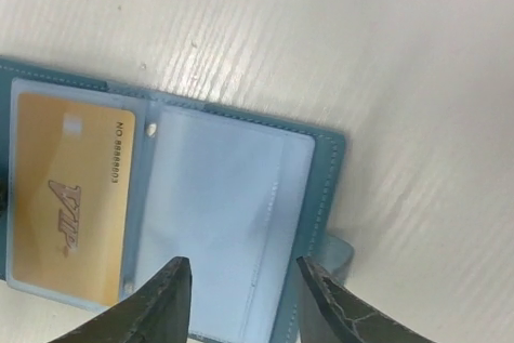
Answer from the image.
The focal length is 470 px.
Q1. Suppose a sheet of paper hides the photo's left half. Would most of the gold credit card @ (75, 135) be hidden?
A1. Yes

Q2. Of the right or left border of the picture, which does the gold credit card @ (75, 135) sit nearer to?
A2. Left

